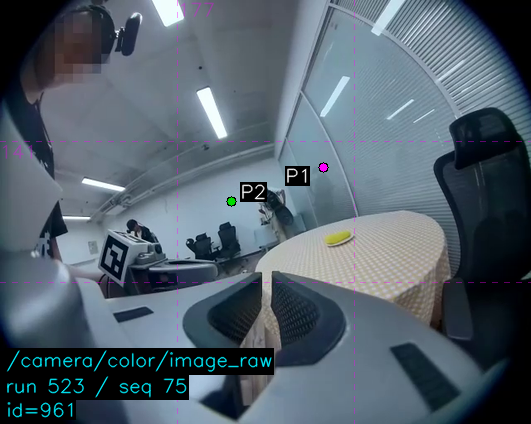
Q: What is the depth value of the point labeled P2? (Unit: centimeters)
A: 343 cm.
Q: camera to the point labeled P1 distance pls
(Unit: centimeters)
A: 149 cm.
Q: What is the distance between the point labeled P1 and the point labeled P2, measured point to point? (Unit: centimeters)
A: 260 cm.
